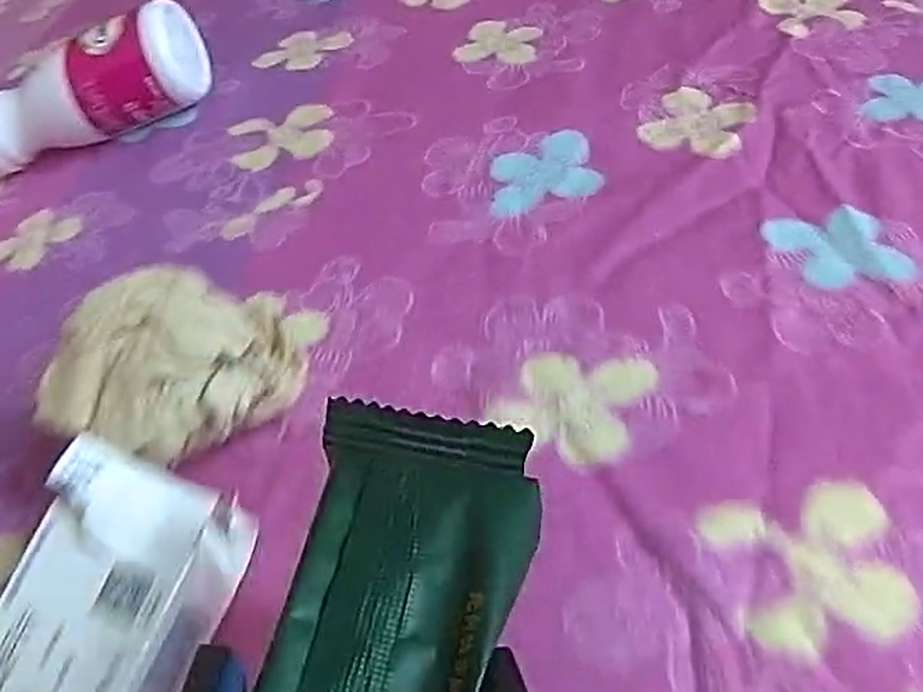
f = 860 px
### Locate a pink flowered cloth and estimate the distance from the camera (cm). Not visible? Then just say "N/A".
(818, 159), 23 centimetres

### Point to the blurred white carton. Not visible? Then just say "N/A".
(81, 659)

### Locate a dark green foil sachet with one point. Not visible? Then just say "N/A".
(394, 645)

